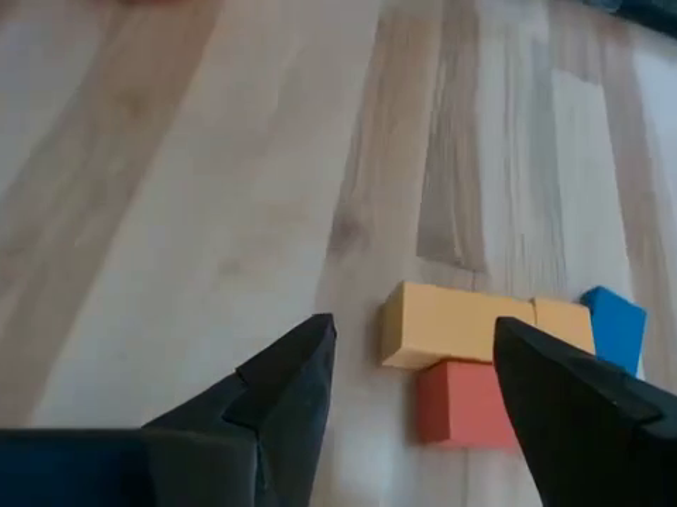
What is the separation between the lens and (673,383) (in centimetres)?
22.6

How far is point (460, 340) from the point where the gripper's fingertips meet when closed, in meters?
0.077

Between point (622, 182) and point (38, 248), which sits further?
point (622, 182)

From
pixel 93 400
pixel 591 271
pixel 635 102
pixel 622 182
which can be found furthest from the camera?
pixel 635 102

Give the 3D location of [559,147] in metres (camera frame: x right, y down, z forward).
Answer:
(0.142, -0.069, 0.284)

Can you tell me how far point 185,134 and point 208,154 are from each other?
0.050 ft

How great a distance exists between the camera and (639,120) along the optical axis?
315mm

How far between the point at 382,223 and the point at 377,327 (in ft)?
0.181

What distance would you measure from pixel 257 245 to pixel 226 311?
3.4 centimetres

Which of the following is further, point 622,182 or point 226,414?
point 622,182

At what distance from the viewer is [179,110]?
23.5 cm

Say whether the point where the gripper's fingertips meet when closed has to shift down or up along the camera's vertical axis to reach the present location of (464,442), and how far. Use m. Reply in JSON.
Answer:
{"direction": "down", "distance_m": 0.051}

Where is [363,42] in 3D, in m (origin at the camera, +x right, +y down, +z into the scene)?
(0.016, -0.132, 0.286)

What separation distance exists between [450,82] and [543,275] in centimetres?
13.7

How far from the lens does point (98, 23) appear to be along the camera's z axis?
247 mm

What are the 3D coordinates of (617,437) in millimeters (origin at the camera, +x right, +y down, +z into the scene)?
(38, 25, 59)

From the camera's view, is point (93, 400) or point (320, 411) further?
point (93, 400)

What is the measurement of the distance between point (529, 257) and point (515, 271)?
0.045ft

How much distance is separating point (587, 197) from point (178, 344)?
244 mm

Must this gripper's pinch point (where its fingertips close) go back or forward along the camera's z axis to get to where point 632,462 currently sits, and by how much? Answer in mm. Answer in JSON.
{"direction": "back", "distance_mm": 52}

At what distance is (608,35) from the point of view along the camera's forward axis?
0.354 metres

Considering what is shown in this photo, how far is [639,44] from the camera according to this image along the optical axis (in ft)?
1.183

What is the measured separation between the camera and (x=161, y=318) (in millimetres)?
188

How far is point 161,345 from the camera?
0.603 feet

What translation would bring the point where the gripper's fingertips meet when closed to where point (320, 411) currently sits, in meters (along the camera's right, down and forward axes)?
(-0.023, 0.011, -0.018)

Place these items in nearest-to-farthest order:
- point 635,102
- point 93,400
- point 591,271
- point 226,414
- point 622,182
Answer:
1. point 226,414
2. point 93,400
3. point 591,271
4. point 622,182
5. point 635,102

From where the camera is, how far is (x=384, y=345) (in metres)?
0.198
